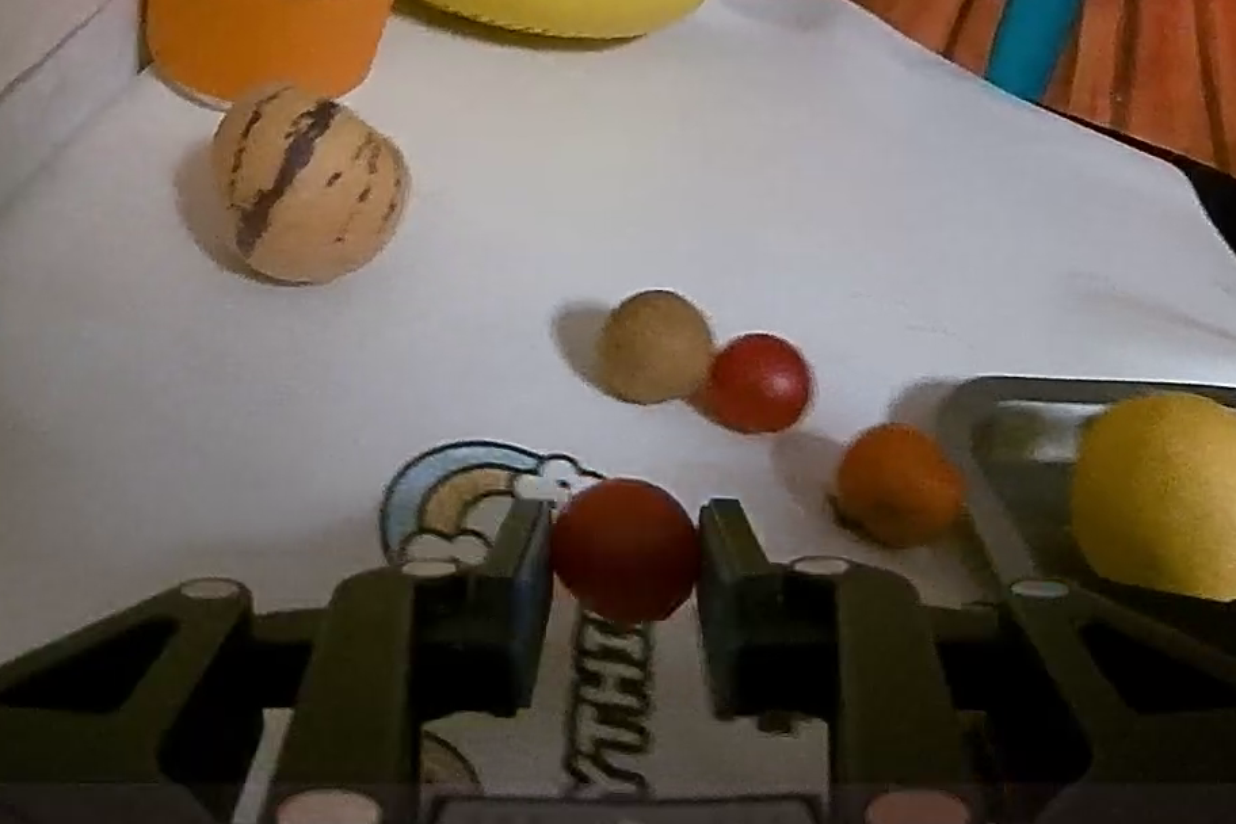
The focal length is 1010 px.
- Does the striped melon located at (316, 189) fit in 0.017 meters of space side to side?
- Nope
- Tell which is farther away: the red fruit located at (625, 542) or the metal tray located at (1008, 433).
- The metal tray
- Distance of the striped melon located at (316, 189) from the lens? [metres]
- Around 0.211 meters
